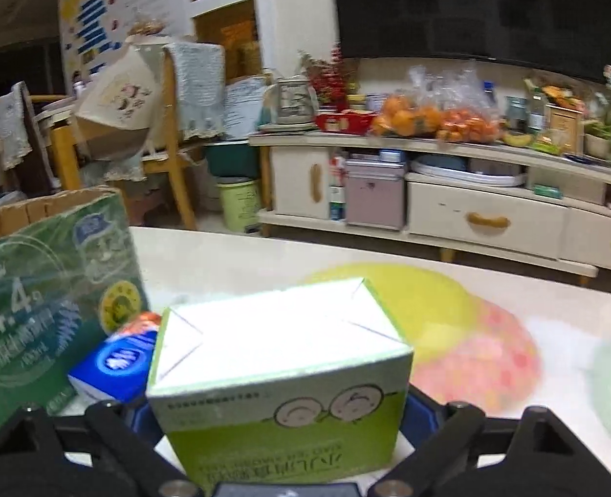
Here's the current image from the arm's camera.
Which is nearer to the camera, would you say: the point at column 359, row 88 or the point at column 548, row 304?
a. the point at column 548, row 304
b. the point at column 359, row 88
=> a.
Which is at a greater distance from the camera, the point at column 507, row 320 or the point at column 35, row 84?
a. the point at column 35, row 84
b. the point at column 507, row 320
=> a.
quick q: the point at column 205, row 78 farther from cam than the point at column 497, row 230?
a. No
b. Yes
=> b.
I want to know how far the point at column 85, row 97 is from the camera.
a. 3701 millimeters
b. 2063 millimeters
c. 641 millimeters
d. 1150 millimeters
=> d.
Report the point-to-point distance between the point at column 548, row 304 and the point at column 35, row 84.
a. 2529 millimeters
b. 5039 millimeters
=> b.
